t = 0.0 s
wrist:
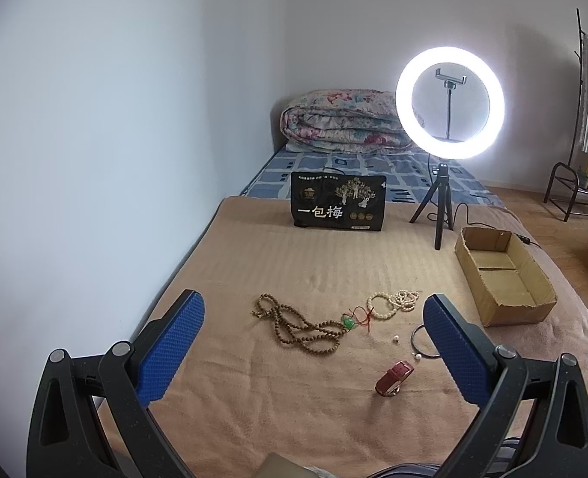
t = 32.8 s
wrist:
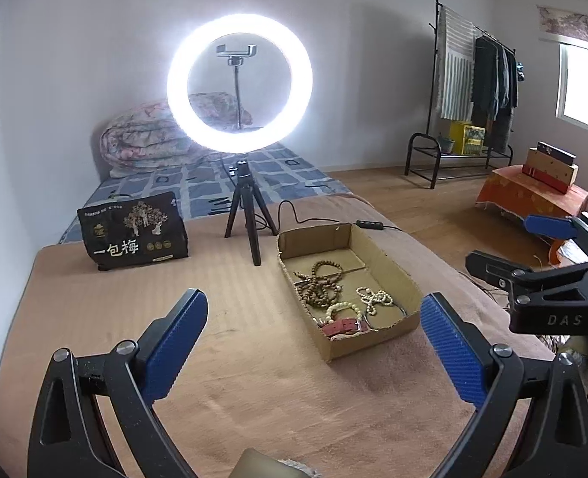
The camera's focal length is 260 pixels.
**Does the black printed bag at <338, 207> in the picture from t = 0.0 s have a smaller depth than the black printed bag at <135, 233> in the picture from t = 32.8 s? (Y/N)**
N

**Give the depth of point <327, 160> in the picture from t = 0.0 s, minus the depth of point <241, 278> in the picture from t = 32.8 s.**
70.5 cm

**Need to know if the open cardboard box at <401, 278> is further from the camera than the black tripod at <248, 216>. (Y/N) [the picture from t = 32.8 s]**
N

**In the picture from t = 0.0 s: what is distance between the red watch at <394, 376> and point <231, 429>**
approx. 22.3 cm

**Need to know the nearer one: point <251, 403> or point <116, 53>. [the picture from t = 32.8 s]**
point <251, 403>

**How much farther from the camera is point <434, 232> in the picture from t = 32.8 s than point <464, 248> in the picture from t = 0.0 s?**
78.0 cm

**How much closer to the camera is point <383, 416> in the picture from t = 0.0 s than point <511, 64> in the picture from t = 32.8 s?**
105.9 cm

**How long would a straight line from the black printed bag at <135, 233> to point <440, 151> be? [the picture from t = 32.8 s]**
approx. 189.5 cm

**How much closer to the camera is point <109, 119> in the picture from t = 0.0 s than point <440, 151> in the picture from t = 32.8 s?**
130.3 cm

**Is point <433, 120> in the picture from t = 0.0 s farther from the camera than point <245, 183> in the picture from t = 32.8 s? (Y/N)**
Y

